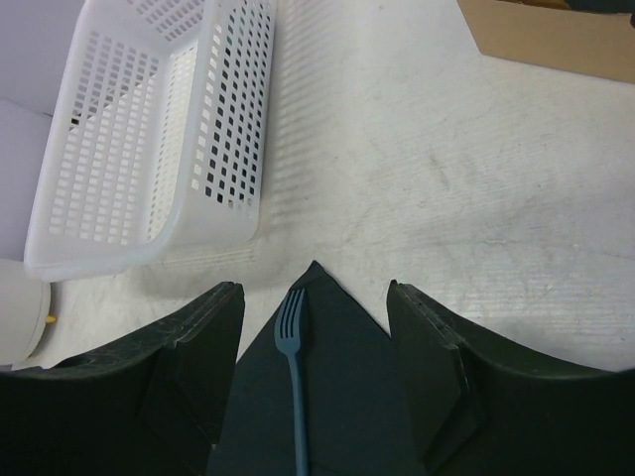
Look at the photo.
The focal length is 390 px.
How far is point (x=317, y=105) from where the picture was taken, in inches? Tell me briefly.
Relative to the camera, point (x=317, y=105) sits at a depth of 13.2 in.
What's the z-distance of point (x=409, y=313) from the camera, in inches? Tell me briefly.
The estimated depth of point (x=409, y=313) from the camera is 4.7 in.
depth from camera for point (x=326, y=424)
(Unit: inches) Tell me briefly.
In this image, the depth of point (x=326, y=424) is roughly 10.1 in.
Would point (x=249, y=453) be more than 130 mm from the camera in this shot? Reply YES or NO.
YES
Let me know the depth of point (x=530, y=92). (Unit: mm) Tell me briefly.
Point (x=530, y=92) sits 230 mm from the camera.
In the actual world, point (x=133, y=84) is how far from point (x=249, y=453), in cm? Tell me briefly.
The estimated distance from point (x=249, y=453) to point (x=133, y=84) is 43.0 cm.
